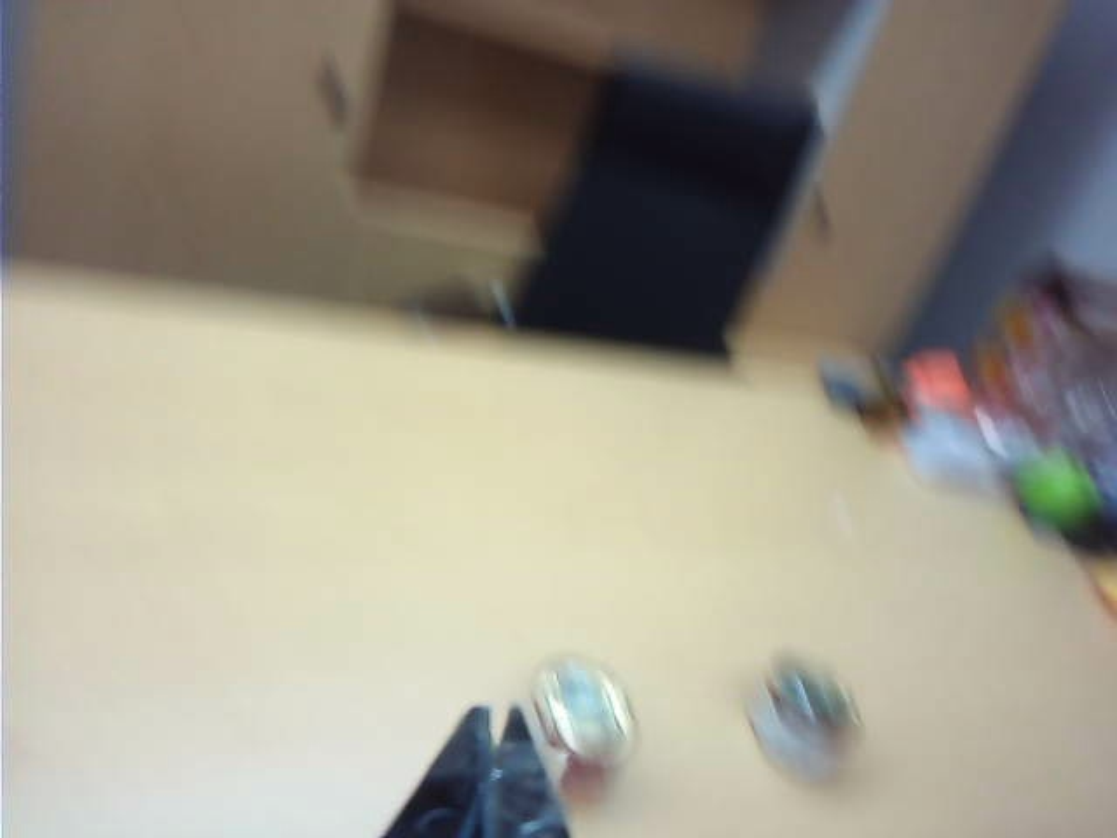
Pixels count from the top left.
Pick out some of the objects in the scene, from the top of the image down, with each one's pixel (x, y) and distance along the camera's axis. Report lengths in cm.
1. black office chair: [681, 189], 149.5 cm
2. green ball: [1056, 489], 95.0 cm
3. small round jar: [583, 713], 42.1 cm
4. small round jar: [805, 721], 47.6 cm

